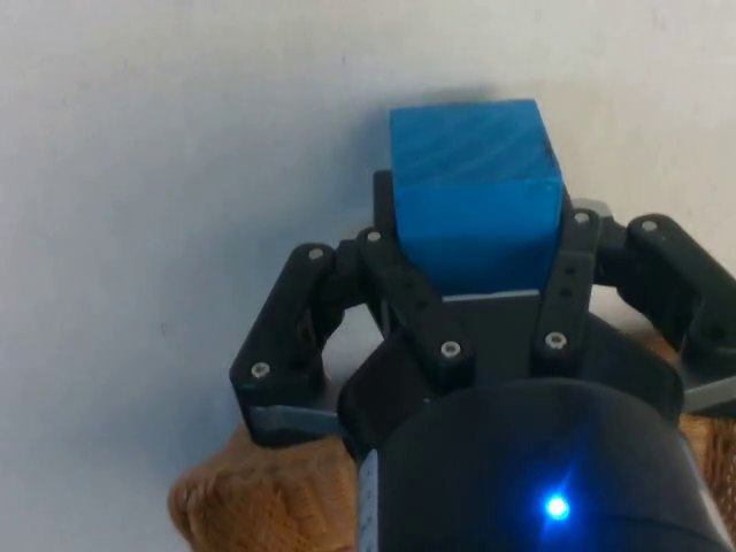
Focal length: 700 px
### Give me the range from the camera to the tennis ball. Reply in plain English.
I don't see a tennis ball.

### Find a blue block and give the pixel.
(474,196)

